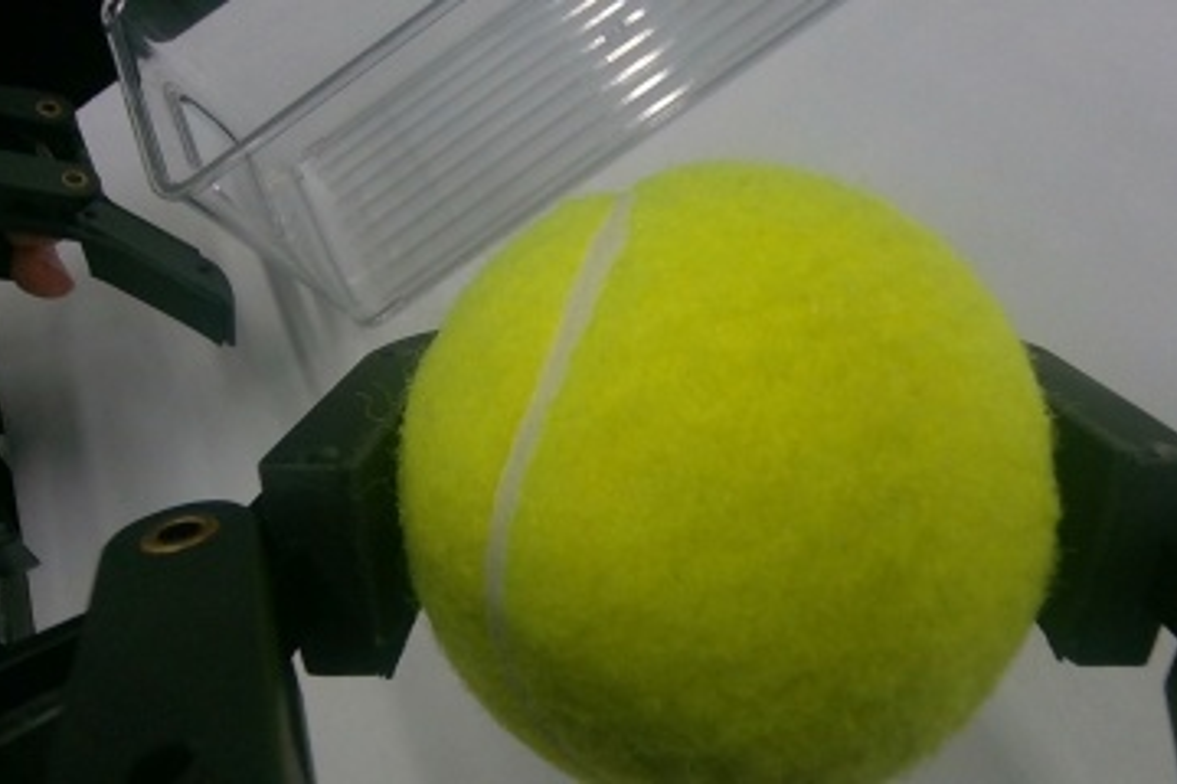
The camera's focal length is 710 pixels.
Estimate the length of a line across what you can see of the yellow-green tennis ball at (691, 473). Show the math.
True span ≈ 6.3 cm
Edges: (403, 473), (1051, 473)
Span in pixels = 1051 - 403 = 648 px
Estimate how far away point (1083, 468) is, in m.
0.076
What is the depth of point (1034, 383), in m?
0.072
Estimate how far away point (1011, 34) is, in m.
0.201
